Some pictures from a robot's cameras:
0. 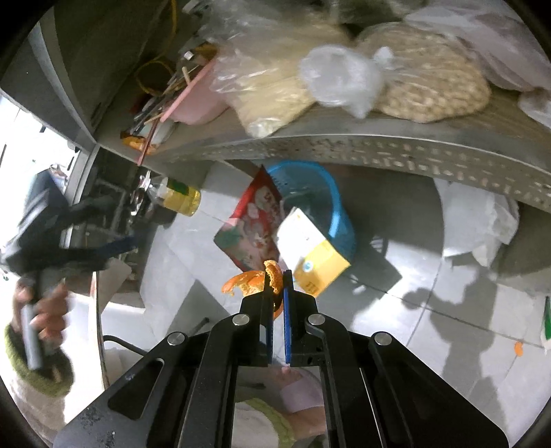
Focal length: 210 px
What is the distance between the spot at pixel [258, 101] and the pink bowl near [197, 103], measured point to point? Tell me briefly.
Estimated: 0.181 m.
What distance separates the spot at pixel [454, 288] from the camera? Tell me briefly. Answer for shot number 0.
About 0.322 m.
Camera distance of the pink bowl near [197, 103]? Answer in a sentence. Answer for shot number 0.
The pink bowl near [197, 103] sits about 0.314 m away.
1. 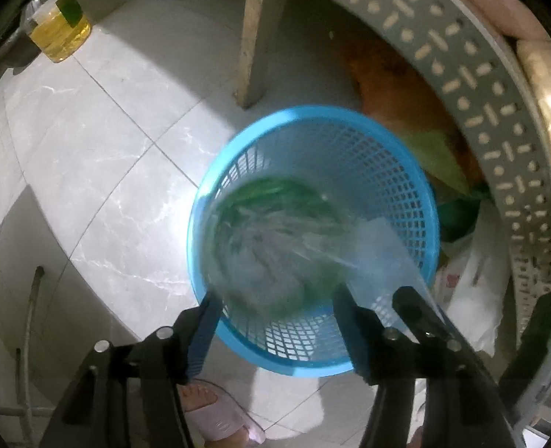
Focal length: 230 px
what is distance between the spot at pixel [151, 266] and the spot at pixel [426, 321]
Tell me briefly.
About 0.403 m, straight-line.
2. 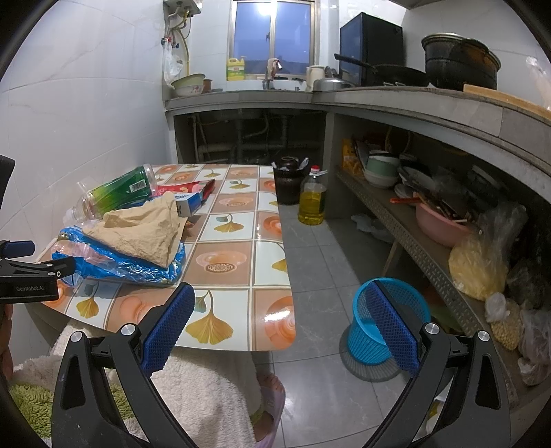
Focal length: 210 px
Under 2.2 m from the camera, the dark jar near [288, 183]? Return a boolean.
True
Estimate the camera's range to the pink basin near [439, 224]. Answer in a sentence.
That's 0.483 m.
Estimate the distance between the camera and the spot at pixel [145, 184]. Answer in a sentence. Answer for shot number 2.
That's 0.351 m.
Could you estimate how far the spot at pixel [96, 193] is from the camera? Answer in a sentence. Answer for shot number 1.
I'd say 0.331 m.
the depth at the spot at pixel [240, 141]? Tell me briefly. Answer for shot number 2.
Around 1.508 m.
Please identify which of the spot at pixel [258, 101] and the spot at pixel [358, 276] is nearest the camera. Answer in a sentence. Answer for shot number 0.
The closer one is the spot at pixel [258, 101].
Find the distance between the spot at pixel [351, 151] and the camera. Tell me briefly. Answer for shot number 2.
1.048 m from the camera.
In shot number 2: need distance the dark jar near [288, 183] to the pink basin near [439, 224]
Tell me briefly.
Around 1.018 m.
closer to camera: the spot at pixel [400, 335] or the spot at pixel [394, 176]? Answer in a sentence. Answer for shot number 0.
The spot at pixel [400, 335] is closer.
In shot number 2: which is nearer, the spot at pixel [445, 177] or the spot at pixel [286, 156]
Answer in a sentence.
The spot at pixel [445, 177] is nearer the lens.
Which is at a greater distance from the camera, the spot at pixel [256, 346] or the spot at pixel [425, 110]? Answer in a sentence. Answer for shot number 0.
My answer is the spot at pixel [425, 110].
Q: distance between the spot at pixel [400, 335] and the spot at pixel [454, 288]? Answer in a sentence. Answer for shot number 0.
That's roughly 0.156 m.
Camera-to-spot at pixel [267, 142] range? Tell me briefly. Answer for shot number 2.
Estimated at 1.524 m.
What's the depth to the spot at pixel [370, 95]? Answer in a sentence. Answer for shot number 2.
I'd say 0.549 m.
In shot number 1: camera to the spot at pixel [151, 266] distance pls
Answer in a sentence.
That's 0.356 m.
